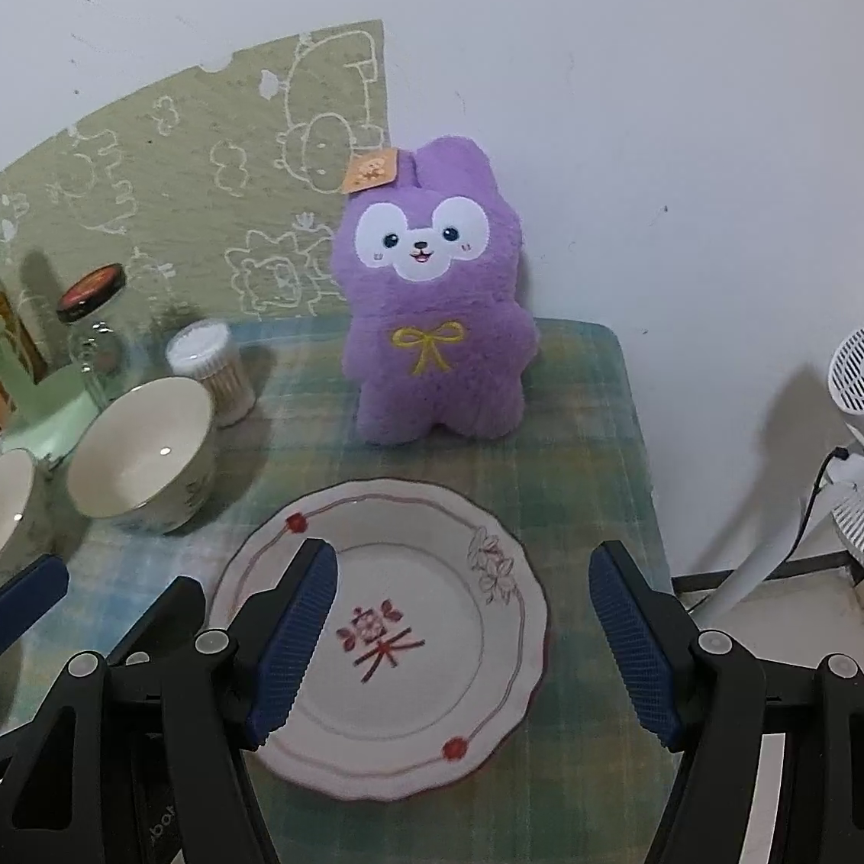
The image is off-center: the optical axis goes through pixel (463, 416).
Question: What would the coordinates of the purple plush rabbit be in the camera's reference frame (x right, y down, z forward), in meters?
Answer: (-0.017, -0.077, 0.285)

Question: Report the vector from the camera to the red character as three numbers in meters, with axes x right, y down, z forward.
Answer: (-0.032, 0.111, 0.230)

